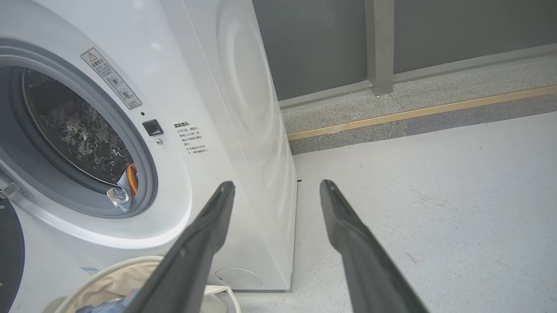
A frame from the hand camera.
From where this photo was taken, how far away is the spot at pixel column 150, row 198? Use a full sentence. The spot at pixel column 150, row 198 sits 39.0 cm from the camera.
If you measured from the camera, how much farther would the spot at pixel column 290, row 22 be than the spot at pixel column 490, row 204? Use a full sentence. Compared with the spot at pixel column 490, row 204, the spot at pixel column 290, row 22 is farther from the lens by 40.9 cm.
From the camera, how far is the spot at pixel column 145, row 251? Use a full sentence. From the viewpoint of this photo, the spot at pixel column 145, row 251 is 46.1 cm away.
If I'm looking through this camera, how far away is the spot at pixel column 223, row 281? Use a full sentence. The z-distance from the camera to the spot at pixel column 223, row 281 is 49.4 cm.
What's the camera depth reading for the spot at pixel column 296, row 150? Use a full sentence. Looking through the camera, the spot at pixel column 296, row 150 is about 100.3 cm away.
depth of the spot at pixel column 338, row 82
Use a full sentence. From the lens, the spot at pixel column 338, row 82 is about 109.6 cm away.
